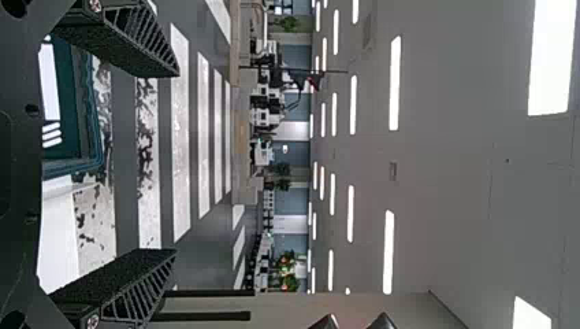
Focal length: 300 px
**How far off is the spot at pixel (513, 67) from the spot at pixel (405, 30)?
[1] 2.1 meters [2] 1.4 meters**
[1] 2.1 meters

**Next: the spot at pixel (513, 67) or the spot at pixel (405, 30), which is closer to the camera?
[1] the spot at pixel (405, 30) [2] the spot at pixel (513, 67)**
[2] the spot at pixel (513, 67)

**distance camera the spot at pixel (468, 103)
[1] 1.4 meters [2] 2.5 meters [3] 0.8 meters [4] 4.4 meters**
[2] 2.5 meters

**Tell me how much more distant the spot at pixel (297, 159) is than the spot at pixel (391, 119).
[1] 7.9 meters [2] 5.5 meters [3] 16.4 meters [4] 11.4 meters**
[1] 7.9 meters

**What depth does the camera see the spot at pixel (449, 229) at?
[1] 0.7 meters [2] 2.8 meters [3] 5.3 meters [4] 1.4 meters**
[2] 2.8 meters

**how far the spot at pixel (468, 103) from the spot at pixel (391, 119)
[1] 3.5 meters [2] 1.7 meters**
[2] 1.7 meters

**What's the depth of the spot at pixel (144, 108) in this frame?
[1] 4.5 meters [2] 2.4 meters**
[2] 2.4 meters

